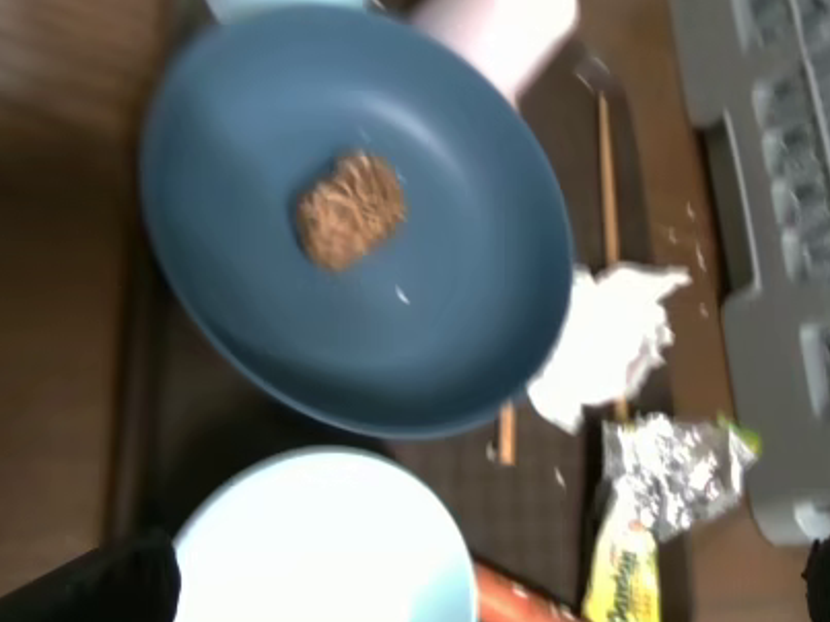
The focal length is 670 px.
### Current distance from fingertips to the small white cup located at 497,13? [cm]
29.7

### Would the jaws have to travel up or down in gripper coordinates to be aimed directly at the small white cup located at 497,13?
up

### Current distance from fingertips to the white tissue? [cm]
29.5

